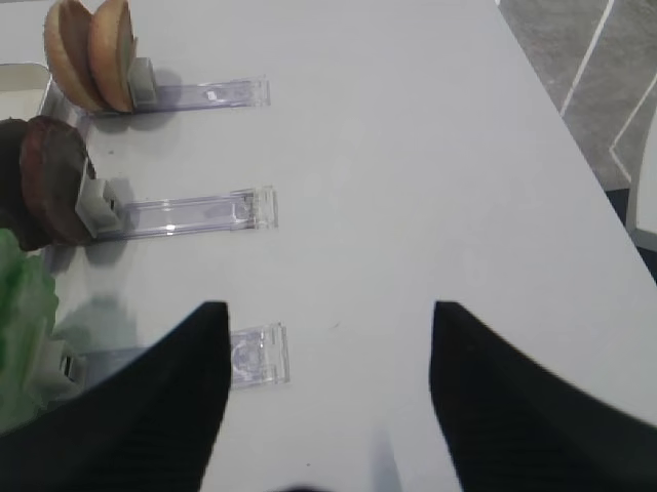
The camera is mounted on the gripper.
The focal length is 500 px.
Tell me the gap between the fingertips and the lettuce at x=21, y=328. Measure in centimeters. about 18.3 centimetres
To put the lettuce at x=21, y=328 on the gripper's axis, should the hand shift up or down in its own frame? down
